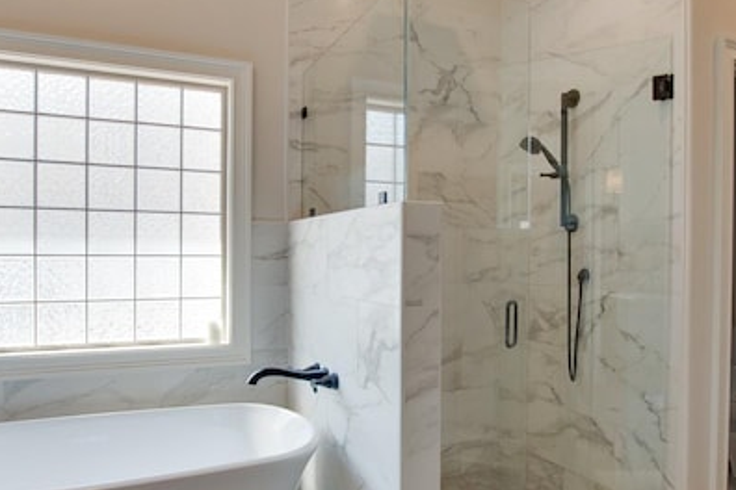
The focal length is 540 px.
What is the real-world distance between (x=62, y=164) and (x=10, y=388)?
1.00m

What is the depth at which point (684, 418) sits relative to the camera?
2202 mm

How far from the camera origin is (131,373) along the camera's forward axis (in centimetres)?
240

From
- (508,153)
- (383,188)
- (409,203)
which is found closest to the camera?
(409,203)

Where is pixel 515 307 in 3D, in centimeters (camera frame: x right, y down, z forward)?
(62, 27, 229)

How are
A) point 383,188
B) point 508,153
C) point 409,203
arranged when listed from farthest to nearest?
point 508,153
point 383,188
point 409,203

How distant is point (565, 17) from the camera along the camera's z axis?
9.28ft

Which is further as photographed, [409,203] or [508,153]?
[508,153]

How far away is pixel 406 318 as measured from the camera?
5.40 feet

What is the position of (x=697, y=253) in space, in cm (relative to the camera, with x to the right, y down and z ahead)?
(133, 4, 224)

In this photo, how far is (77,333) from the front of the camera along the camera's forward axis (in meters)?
2.42

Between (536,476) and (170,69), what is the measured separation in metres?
2.64

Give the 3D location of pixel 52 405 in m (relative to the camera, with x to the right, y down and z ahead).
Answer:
(-1.35, 0.69, 2.25)

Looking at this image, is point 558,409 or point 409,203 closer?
point 409,203

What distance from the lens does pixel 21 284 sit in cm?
233

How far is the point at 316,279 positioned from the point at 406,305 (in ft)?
2.53

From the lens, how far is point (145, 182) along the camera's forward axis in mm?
2563

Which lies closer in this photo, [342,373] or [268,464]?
[268,464]

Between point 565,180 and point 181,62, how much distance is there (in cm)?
190

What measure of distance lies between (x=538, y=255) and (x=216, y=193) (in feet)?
5.40

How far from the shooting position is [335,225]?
2.15 meters

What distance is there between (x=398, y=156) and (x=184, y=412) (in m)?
1.41

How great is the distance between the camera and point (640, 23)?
2.44m
